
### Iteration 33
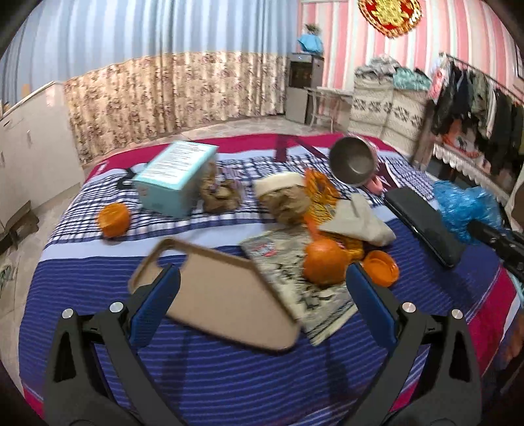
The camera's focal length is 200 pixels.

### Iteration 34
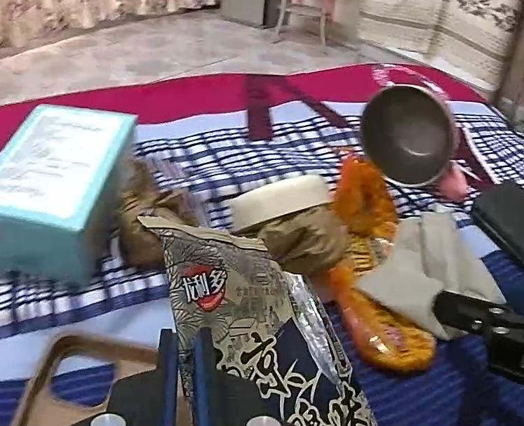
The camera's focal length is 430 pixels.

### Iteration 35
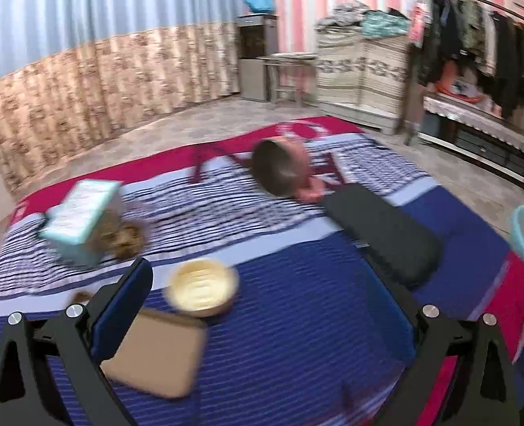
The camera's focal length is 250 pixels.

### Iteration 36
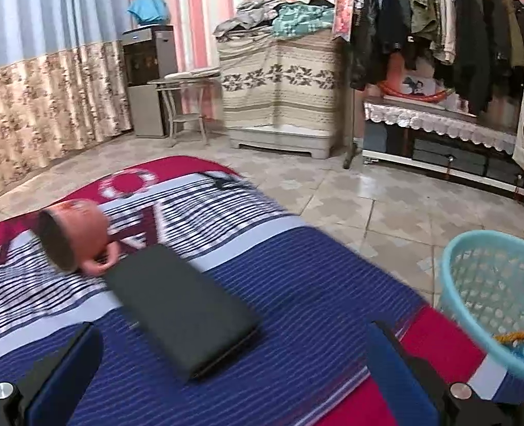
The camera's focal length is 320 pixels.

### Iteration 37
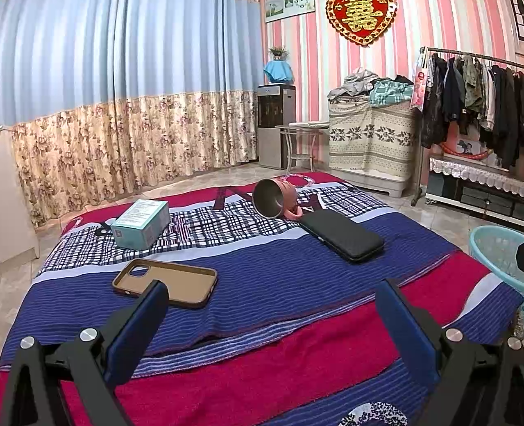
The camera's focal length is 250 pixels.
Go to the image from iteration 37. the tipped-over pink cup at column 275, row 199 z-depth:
497 mm
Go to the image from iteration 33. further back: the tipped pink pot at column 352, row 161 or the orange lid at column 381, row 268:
The tipped pink pot
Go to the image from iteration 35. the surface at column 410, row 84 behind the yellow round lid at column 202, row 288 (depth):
1367 mm
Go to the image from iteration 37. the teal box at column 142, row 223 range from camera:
400 mm
